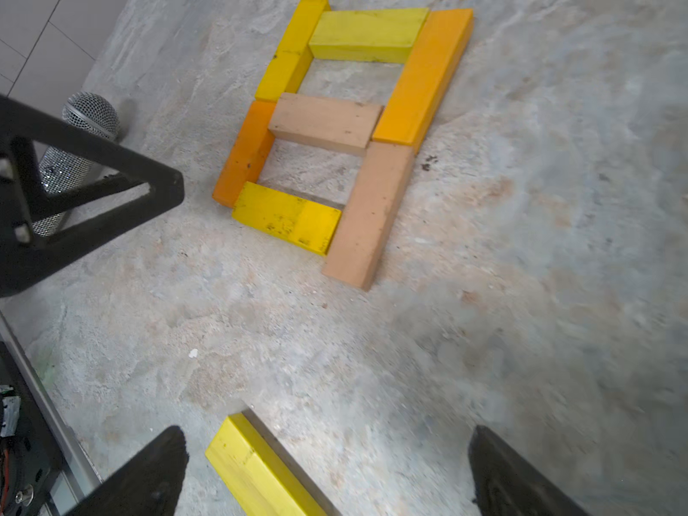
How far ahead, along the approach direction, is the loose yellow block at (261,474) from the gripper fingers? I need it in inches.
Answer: Estimated 1.7 in.
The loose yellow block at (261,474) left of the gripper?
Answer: yes
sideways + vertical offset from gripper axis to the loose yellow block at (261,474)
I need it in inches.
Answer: Go 1.5 in to the left and 3.6 in down.
